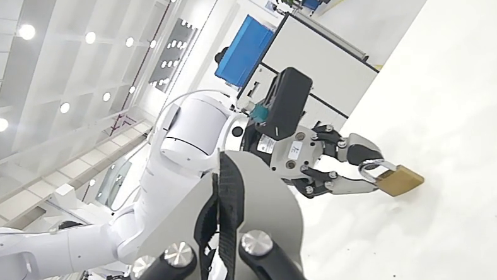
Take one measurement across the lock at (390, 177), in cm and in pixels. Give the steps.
Actual size ≈ 6.5 cm
Opposite edges: (363, 162), (412, 189)
Size in pixels = √((412 - 363)² + (189 - 162)²) = 56 px
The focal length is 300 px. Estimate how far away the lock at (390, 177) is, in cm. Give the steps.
Distance = focal length · actual size / size in pixels = 300 · 6.5 / 56 = 34.8 cm
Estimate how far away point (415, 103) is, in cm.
41.4
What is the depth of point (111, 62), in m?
5.88
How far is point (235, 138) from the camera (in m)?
0.39
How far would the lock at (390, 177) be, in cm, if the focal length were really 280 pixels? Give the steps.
Distance = focal length · actual size / size in pixels = 280 · 6.5 / 56 = 32.5 cm
